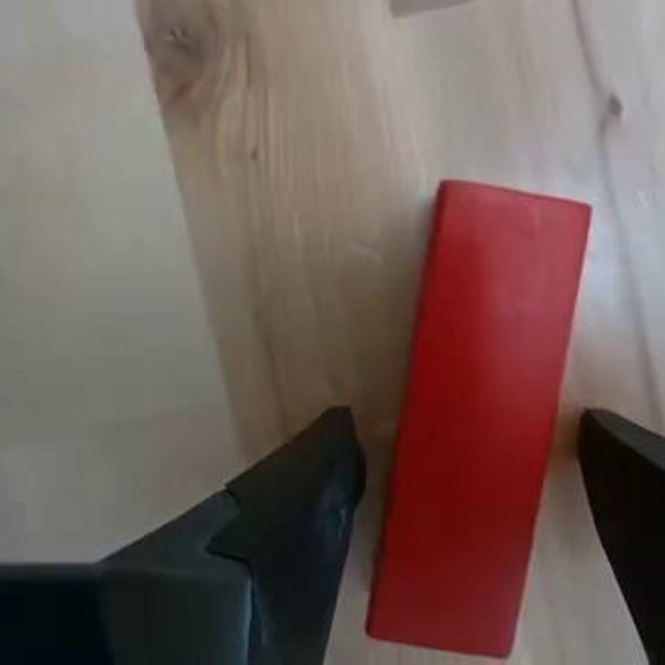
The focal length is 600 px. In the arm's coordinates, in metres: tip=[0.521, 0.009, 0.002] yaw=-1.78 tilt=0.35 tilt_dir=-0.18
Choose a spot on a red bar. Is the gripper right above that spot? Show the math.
Red bar: pixel (484, 407)
Spot straight below the gripper: (476, 439)
Error right in the image ≈ 0.000 m
Error up in the image ≈ 0.008 m
Image right, in the arm's axes = (cos(yaw), sin(yaw)) = (cos(-1.78), sin(-1.78)) = (-0.208, -0.978)
Image up, in the arm's axes = (-sin(yaw), cos(yaw)) = (0.978, -0.208)
Move = error right × image right + error up × image up = 0.000 × (-0.208, -0.978) + 0.008 × (0.978, -0.208) = (0.008, -0.002) m
Goal = tip + move = (0.521, 0.009) + (0.008, -0.002) = (0.529, 0.007) m
Length of the move = √(0.008² + (-0.002)²) = 0.008 m
Lined up (within 0.02 m)? 0.008 < 0.02, so yes
